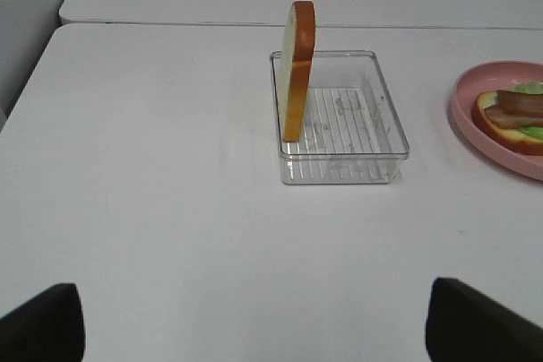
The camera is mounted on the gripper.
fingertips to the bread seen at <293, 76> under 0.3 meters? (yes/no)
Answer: no
